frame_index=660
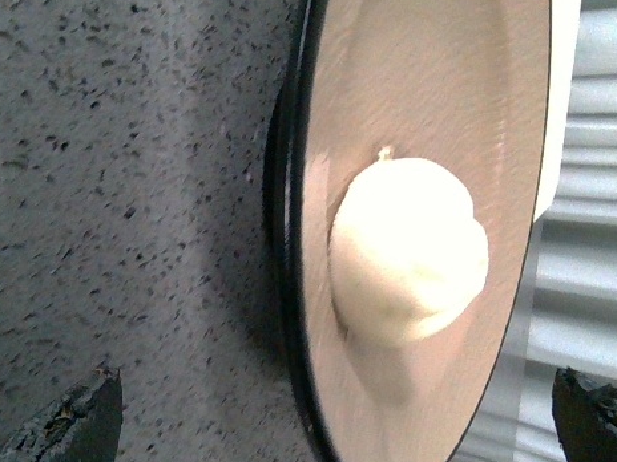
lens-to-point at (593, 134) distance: 21.8 inches.
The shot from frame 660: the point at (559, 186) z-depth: 23.1 inches.
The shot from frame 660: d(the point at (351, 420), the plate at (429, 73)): 5.3 inches.
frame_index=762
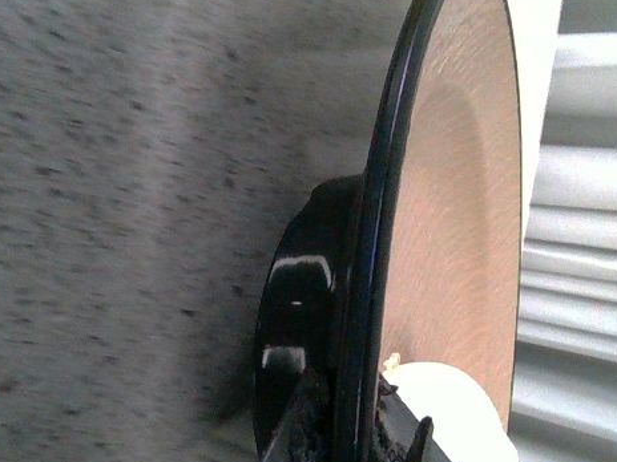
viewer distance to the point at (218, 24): 5.8 inches.
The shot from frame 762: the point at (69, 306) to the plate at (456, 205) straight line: 5.9 inches.
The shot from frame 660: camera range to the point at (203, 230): 5.6 inches.
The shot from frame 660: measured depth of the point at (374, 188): 5.7 inches.
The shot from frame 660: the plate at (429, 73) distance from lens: 8.1 inches.
